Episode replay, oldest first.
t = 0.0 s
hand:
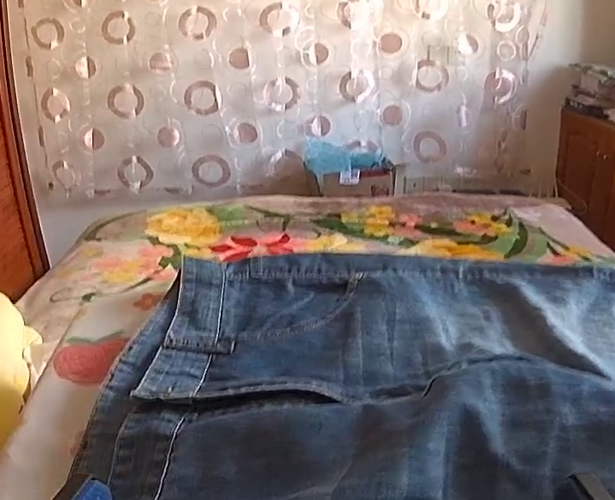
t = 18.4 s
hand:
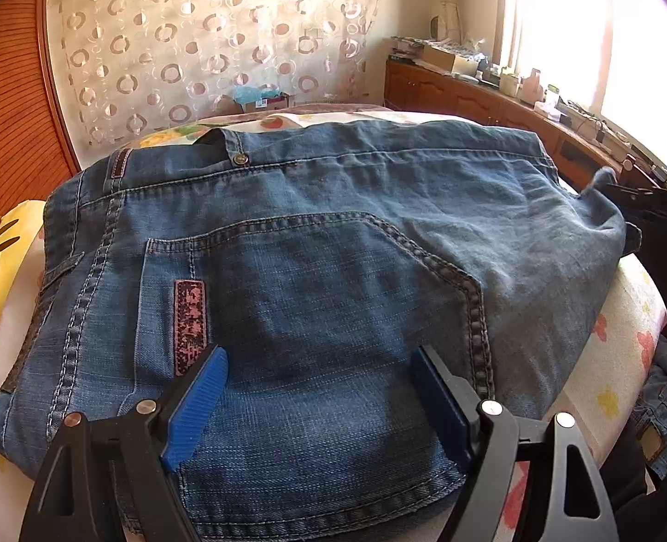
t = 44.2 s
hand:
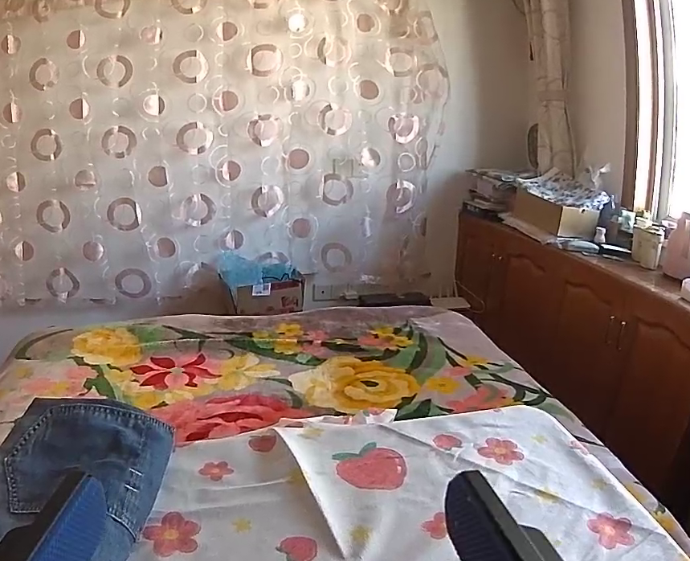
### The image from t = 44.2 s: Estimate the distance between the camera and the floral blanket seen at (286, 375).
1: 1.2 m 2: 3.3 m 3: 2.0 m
1: 1.2 m

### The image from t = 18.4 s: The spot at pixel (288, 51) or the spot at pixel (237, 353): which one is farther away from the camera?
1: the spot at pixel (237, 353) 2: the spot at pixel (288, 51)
2: the spot at pixel (288, 51)

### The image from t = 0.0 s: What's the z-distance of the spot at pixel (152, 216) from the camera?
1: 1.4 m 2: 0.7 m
1: 1.4 m

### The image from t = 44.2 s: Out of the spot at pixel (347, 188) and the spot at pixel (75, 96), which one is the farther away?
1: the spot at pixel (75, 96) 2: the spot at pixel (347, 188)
2: the spot at pixel (347, 188)

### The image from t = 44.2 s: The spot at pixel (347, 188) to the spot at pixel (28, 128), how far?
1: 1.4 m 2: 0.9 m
1: 1.4 m

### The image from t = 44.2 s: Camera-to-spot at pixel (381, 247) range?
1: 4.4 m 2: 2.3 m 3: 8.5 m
2: 2.3 m

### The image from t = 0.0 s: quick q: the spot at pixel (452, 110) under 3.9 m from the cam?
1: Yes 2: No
1: Yes

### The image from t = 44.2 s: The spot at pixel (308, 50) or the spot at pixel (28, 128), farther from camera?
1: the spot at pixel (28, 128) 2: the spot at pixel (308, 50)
2: the spot at pixel (308, 50)

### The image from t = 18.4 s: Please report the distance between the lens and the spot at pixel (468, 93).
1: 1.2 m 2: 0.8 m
1: 1.2 m

